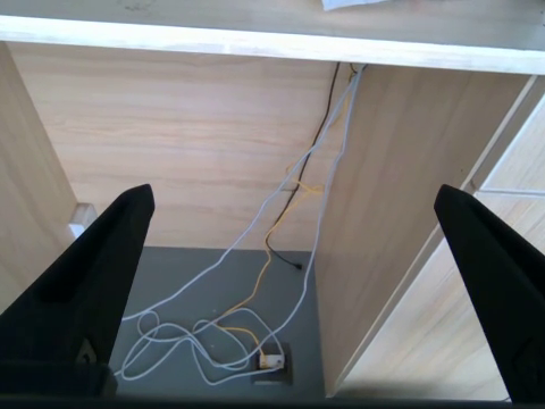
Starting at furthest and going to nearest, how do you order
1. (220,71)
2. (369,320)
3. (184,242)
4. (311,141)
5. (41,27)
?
(184,242) > (311,141) > (220,71) > (369,320) > (41,27)

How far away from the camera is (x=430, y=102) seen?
547mm

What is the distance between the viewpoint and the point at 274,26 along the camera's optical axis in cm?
25.6

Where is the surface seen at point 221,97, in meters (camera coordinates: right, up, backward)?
(-0.122, 0.261, -0.931)

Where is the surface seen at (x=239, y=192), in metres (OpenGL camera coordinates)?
(-0.100, 0.034, -1.160)

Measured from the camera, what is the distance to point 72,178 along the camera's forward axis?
112.8 cm

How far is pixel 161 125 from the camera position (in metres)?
0.99

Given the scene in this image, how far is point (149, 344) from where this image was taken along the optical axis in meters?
1.14

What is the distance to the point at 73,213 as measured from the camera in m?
1.16

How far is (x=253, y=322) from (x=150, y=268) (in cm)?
40.5

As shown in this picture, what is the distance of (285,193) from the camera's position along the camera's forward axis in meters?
1.16

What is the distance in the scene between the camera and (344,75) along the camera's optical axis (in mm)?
864

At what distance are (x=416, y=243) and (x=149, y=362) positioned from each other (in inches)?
35.30

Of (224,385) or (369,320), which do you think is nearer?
(369,320)

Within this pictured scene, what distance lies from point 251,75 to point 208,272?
0.70 metres

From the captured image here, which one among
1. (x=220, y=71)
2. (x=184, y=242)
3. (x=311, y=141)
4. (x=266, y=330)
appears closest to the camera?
(x=220, y=71)

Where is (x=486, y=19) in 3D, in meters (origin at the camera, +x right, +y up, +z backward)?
(0.160, 0.138, -0.287)

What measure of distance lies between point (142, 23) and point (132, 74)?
715 mm

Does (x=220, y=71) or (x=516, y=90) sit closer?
(x=516, y=90)

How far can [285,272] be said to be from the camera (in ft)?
4.30

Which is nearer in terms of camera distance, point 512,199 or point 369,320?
point 512,199

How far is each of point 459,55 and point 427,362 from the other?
0.69 meters

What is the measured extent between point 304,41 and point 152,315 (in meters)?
1.13
